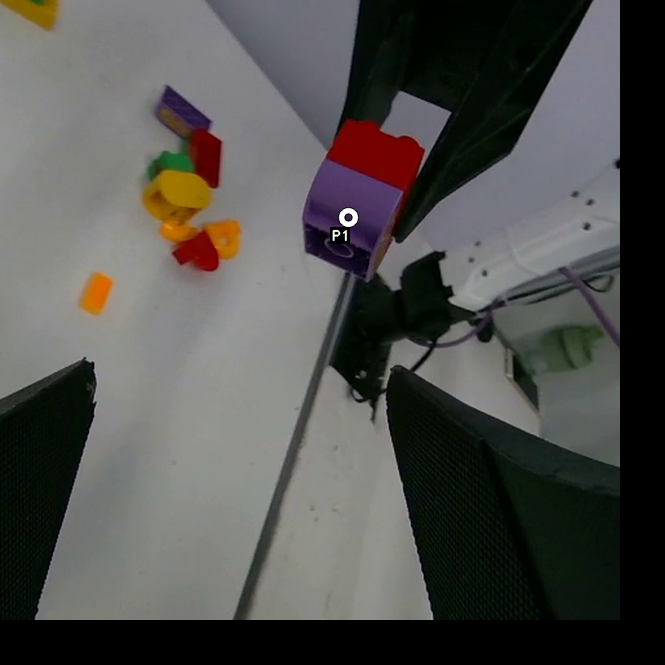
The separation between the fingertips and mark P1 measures 73 millimetres.
